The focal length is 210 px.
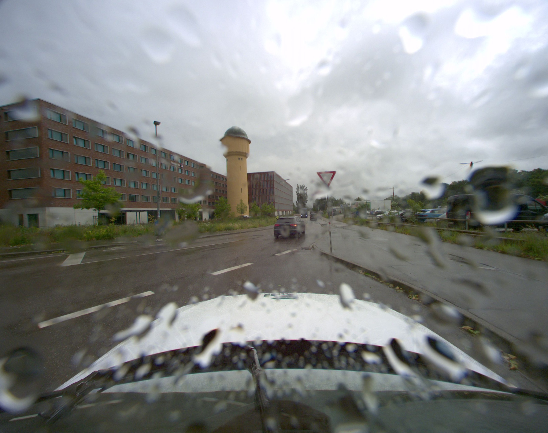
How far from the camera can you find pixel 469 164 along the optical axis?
107 feet

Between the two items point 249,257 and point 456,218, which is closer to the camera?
point 249,257

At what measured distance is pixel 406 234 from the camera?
11.9 meters

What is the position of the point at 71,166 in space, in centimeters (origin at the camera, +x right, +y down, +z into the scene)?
(-3473, -807, 3453)

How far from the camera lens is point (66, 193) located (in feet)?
111

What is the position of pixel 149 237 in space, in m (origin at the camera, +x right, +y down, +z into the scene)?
(-9.98, 1.70, 15.89)

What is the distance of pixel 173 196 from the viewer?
58.0 metres

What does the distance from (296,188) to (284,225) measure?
15.3 feet

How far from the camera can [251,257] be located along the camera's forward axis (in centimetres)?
725

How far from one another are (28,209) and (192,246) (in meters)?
40.9

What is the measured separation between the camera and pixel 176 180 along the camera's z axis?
195 feet

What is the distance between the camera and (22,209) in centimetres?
3224

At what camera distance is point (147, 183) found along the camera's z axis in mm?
49579

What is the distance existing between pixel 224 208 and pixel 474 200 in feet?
108

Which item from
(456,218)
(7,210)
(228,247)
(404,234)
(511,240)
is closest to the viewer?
(511,240)

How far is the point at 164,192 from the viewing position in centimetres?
5503

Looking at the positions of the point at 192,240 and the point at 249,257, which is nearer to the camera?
the point at 249,257

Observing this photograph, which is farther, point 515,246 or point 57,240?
point 57,240

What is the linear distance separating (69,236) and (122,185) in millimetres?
35539

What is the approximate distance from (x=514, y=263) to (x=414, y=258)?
197 cm

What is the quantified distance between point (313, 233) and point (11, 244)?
18.1 meters

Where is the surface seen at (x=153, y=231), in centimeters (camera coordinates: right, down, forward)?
(-1012, 127, 1667)

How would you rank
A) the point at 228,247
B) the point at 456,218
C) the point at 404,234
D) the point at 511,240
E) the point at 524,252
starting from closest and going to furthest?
the point at 524,252 < the point at 511,240 < the point at 228,247 < the point at 404,234 < the point at 456,218
